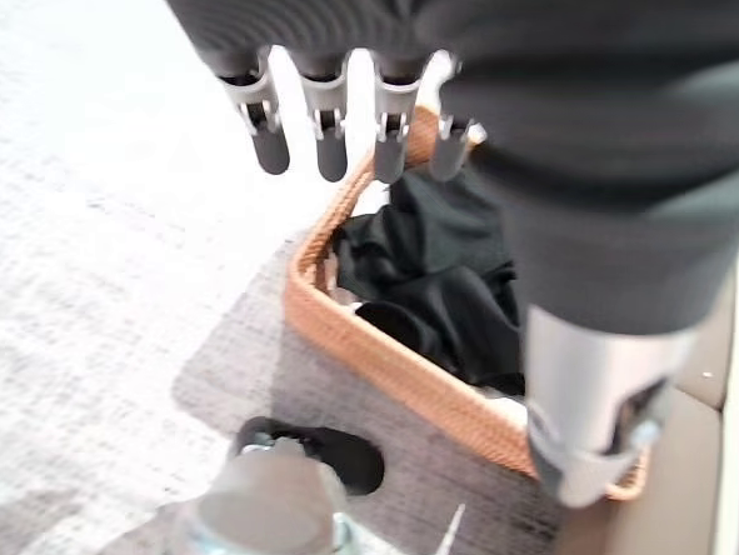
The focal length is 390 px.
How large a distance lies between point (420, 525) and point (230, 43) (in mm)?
481

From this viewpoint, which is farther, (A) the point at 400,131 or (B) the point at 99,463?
(B) the point at 99,463

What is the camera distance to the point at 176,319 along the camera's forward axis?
0.477 meters

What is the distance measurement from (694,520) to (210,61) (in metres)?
0.432

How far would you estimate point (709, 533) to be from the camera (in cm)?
29.6

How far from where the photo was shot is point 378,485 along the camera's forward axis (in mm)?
424

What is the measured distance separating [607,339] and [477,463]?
17.73 inches

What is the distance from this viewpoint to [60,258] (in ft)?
1.598

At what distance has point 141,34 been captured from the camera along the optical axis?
67.1 cm

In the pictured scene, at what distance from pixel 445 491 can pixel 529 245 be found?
17.90 inches

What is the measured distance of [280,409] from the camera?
452mm

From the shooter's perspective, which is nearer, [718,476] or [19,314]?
[718,476]

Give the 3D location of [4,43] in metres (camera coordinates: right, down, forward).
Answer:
(-0.563, -0.362, 0.620)

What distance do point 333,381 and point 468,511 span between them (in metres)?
0.215

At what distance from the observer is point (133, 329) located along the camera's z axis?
1.520ft

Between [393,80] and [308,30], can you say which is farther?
[393,80]

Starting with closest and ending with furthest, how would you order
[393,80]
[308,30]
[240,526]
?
[308,30] < [393,80] < [240,526]

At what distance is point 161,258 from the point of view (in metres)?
0.507

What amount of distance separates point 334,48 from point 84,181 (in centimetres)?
59.6

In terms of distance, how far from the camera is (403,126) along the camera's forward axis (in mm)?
157

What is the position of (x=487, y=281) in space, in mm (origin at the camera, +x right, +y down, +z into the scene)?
(128, 5, 424)

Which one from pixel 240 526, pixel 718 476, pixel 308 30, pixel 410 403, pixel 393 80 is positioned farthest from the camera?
pixel 410 403

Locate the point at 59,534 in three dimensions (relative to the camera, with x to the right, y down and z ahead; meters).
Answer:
(-0.299, 0.248, 0.370)
